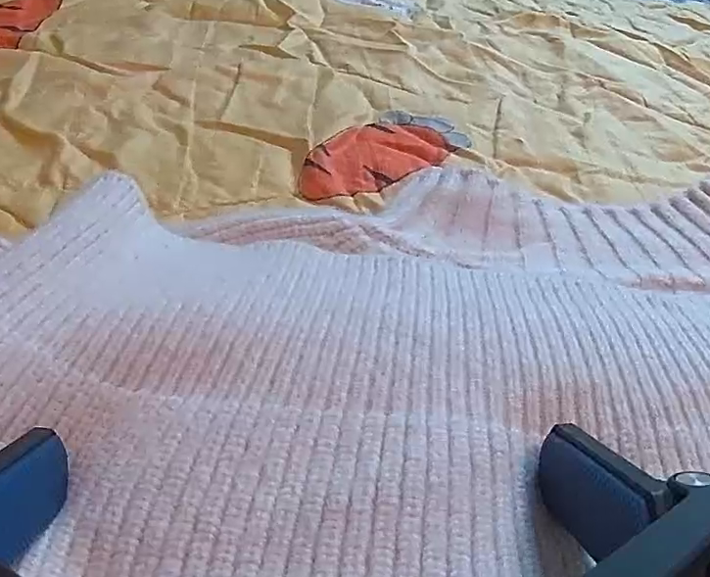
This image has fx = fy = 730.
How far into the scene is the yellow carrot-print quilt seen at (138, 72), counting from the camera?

about 35.4 centimeters

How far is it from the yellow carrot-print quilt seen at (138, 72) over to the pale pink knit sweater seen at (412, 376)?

about 26.4 centimeters

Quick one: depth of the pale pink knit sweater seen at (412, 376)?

about 15.9 centimeters

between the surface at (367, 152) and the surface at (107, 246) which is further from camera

the surface at (367, 152)

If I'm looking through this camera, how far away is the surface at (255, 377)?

about 15.5 centimeters

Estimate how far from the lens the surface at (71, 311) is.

about 16.2 centimeters

